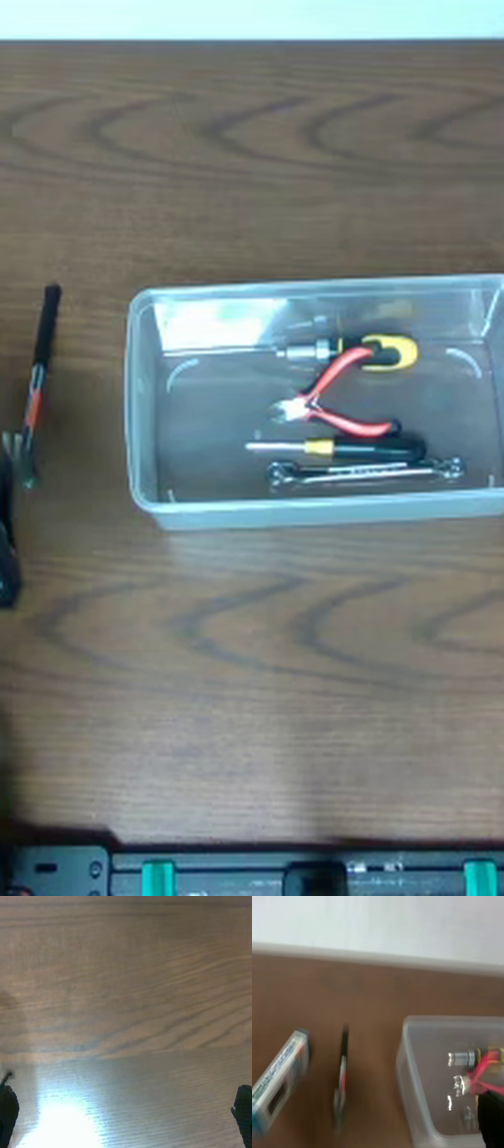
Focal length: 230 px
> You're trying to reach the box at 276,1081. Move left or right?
Left.
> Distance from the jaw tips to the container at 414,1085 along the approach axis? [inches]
6.2 inches.
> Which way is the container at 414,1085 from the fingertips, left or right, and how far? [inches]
2.5 inches right.
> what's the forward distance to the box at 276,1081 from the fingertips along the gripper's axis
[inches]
6.2 inches.
